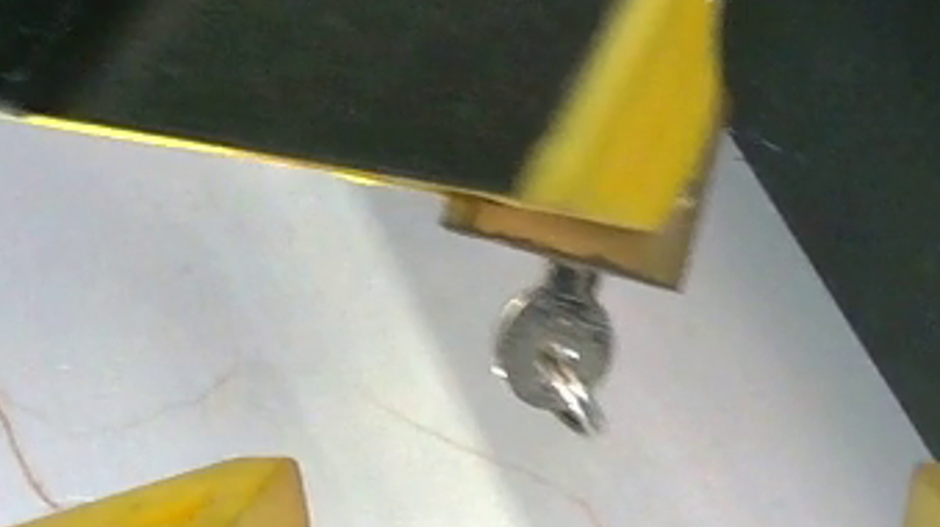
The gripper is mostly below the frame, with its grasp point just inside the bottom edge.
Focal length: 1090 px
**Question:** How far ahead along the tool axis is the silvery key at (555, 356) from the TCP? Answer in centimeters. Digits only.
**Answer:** 3.3

